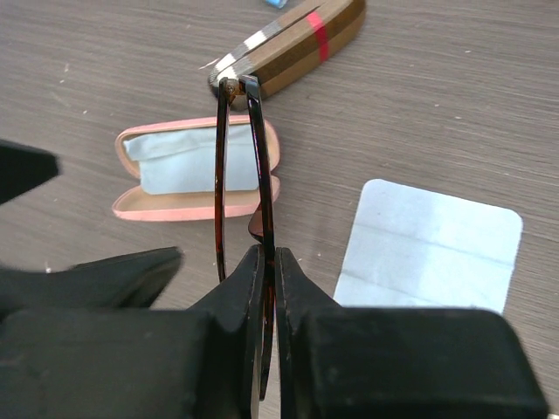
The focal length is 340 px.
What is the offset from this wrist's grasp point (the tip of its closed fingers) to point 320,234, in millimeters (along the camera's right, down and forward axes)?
(45, 2, 172)

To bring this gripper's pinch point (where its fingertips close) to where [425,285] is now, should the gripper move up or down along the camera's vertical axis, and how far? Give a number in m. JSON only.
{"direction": "down", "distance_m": 0.045}

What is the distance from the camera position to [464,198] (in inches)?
11.75

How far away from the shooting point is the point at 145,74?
386 millimetres

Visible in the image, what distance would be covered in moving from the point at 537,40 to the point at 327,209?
238mm

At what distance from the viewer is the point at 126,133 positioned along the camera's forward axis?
1.057 feet

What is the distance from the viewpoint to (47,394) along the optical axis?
0.029 m

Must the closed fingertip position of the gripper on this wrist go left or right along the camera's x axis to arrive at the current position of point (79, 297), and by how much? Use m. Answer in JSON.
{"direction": "left", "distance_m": 0.045}

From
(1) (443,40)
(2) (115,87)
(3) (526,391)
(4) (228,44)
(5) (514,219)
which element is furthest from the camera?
(2) (115,87)

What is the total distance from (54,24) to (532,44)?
52.6 centimetres

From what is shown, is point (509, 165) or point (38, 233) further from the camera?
point (38, 233)

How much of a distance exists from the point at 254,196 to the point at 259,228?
0.587 ft

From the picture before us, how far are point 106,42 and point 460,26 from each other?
386mm

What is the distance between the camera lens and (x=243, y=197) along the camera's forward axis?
1.056 ft

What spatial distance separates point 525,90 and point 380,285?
21.4 centimetres

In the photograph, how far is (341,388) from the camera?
3.1cm

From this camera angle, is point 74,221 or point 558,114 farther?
point 74,221

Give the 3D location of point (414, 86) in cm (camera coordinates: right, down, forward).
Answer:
(13.1, -11.9, 32.0)

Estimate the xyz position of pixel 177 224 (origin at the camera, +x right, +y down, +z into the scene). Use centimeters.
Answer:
(-10.0, 1.2, 35.5)

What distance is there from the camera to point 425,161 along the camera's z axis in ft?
1.015

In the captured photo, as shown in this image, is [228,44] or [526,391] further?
[228,44]

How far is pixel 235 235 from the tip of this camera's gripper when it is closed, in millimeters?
194

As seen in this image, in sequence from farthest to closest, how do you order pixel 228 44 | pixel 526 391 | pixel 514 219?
pixel 228 44 → pixel 514 219 → pixel 526 391

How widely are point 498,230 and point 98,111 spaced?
1.408 feet

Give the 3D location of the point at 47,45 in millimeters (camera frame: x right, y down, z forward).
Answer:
(-283, -209, 423)

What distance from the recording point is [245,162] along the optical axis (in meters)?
0.332

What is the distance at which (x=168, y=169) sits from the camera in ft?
1.142
